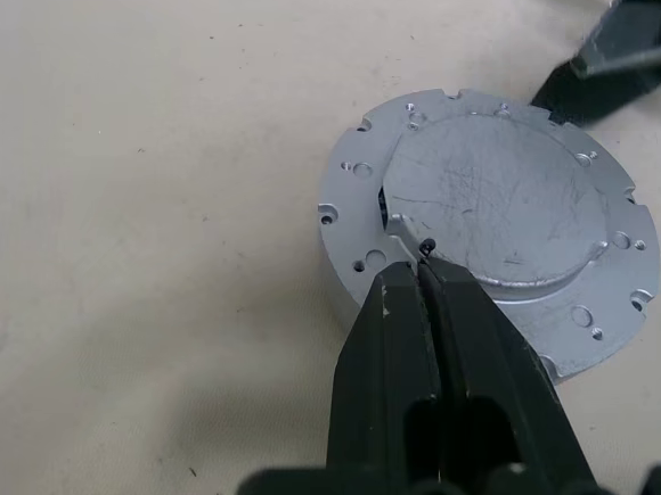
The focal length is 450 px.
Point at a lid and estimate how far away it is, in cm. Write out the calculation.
Location: (503, 200)
Edge pixels: (329, 158), (658, 290)
Size in the image = √((658 − 329)² + (290 − 158)²) = 354 px
Real size ≈ 9.1 cm
Depth = focal length × real size ÷ size in the image = 450 × 9.1 ÷ 354 = 11.6 cm
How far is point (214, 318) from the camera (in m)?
0.121
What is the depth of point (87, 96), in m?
0.152
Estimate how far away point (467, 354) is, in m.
0.064
